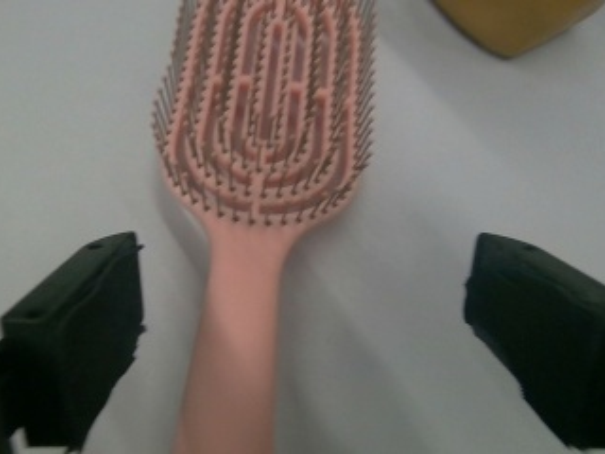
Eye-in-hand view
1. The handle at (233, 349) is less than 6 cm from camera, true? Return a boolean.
false
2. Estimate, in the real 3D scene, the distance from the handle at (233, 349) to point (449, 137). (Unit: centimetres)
12.1 cm
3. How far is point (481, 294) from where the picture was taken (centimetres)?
9.3 cm.
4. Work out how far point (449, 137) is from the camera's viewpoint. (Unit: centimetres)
About 17.1 cm.
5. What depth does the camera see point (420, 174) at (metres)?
0.163 m, roughly.
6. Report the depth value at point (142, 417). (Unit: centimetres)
The depth is 12.1 cm.
